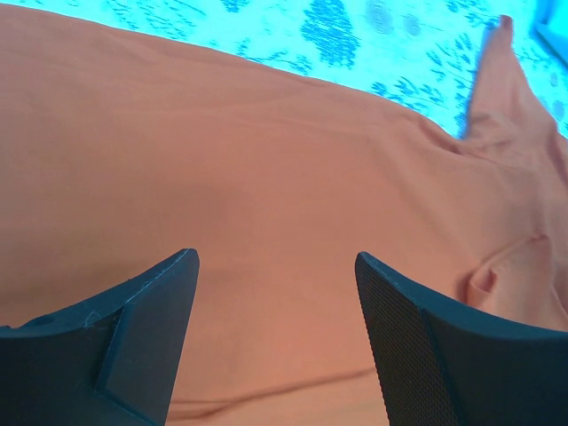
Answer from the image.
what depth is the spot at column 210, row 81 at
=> Somewhere near 23.8cm.
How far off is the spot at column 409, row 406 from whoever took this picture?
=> The spot at column 409, row 406 sits about 8.8cm away.
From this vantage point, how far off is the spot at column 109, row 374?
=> Approximately 7.4cm.
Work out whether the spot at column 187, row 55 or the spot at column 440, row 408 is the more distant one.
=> Probably the spot at column 187, row 55.
